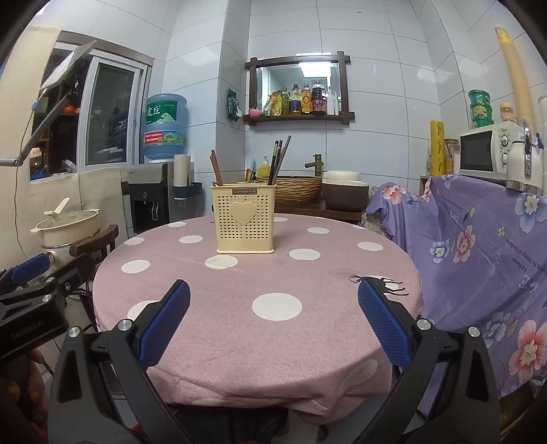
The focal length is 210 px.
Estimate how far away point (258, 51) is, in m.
1.272
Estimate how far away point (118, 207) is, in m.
0.988
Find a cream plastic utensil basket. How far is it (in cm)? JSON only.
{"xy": [243, 207], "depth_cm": 45.0}
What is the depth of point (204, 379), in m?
0.155
